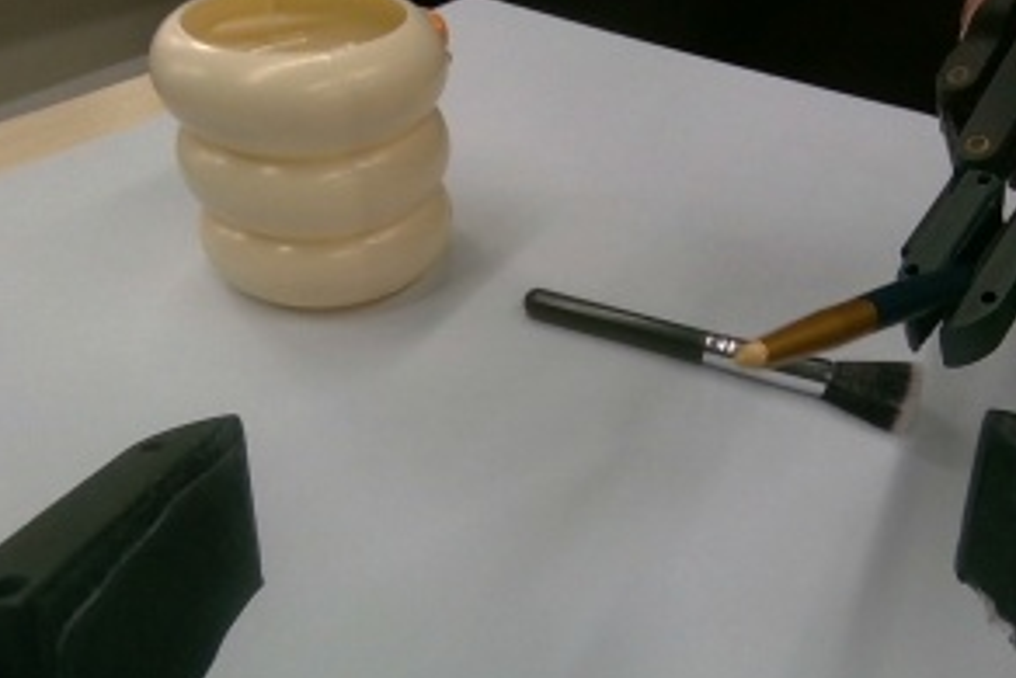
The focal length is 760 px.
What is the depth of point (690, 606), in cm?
21.5
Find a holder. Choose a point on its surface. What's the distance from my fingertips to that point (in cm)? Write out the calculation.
Where the fingertips would meet: pixel (596, 443), depth ≈ 11.4 cm
Holder: pixel (304, 140), depth ≈ 25.0 cm
Ahead = object depth - fingertip depth = 25.0 - 11.4 = 13.6 cm
Right of the fingertips ≈ -8.5 cm
Down from the fingertips ≈ -9.2 cm
Distance = √(ahead² + right² + down²) = √(13.6² + (-8.5)² + (-9.2)²) = 18.5 cm
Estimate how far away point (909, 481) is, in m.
0.253
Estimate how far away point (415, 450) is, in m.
0.253
